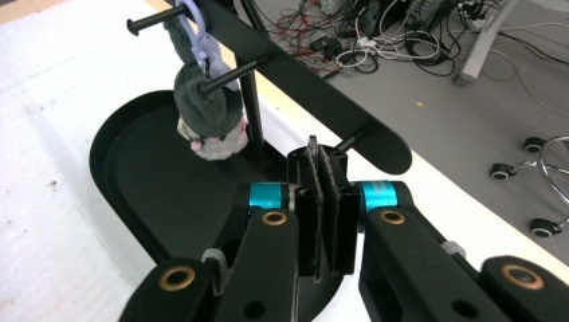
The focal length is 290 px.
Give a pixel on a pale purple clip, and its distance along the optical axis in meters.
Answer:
[201, 36], 0.190 meters

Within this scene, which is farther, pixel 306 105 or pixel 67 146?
pixel 67 146

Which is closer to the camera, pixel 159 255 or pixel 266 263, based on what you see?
pixel 266 263

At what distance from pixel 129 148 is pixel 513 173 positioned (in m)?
1.26

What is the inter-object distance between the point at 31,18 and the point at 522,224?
4.638 feet

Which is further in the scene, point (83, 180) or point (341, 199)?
point (83, 180)

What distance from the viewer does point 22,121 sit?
345mm

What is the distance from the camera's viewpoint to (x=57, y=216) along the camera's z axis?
29.0 cm

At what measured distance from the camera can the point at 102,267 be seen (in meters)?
0.27

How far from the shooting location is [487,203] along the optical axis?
104.7 centimetres

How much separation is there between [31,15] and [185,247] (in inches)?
17.76

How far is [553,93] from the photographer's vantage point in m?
1.32

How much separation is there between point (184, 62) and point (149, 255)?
0.551ft

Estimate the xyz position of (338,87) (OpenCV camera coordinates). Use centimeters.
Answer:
(24.3, -32.3, 129.6)

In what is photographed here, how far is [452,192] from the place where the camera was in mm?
347

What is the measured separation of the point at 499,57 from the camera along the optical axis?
1.43m

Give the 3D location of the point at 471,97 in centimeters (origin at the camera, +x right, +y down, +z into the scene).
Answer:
(83.5, -28.2, 129.2)

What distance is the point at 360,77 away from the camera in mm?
1325
